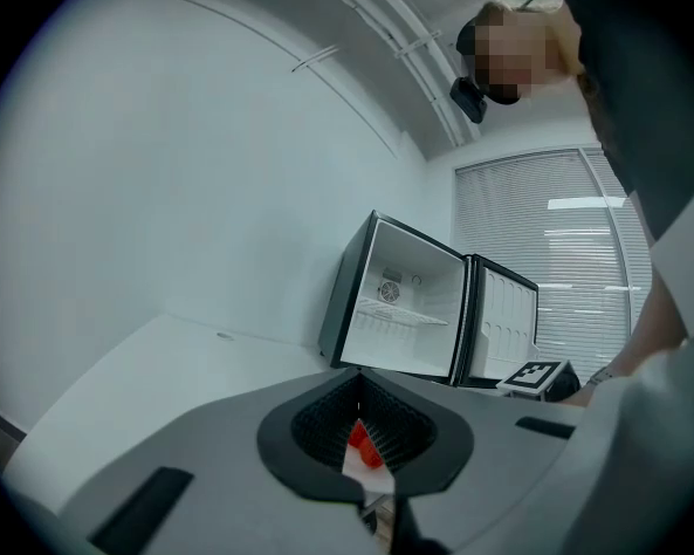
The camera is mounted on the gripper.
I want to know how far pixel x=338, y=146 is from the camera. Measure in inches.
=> 33.8 in.
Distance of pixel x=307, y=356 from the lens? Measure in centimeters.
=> 57.1 cm.
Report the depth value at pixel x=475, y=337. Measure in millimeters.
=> 475 mm.
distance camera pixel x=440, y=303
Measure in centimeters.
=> 63.8 cm.
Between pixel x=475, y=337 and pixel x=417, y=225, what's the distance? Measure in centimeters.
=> 99.8 cm.
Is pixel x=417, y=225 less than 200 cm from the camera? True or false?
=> True.
